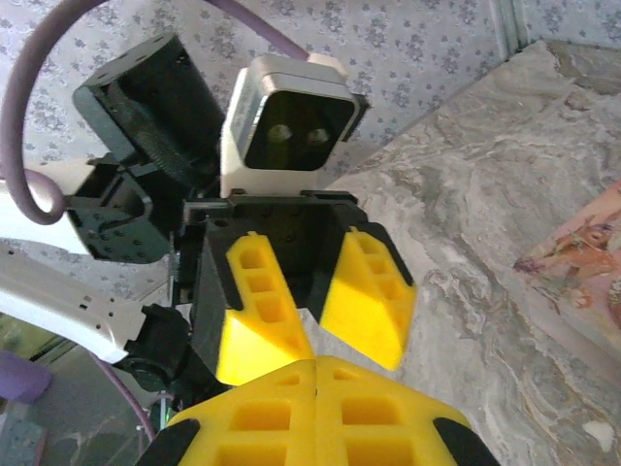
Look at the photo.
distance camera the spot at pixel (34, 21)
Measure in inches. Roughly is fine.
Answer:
20
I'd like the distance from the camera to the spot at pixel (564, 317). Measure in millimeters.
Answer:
296
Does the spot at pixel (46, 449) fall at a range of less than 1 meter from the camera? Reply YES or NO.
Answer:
YES.
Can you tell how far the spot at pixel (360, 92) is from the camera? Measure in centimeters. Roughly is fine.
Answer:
71
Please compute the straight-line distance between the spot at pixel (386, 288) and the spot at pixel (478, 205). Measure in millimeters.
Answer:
412
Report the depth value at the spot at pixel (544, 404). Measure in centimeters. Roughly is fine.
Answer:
33
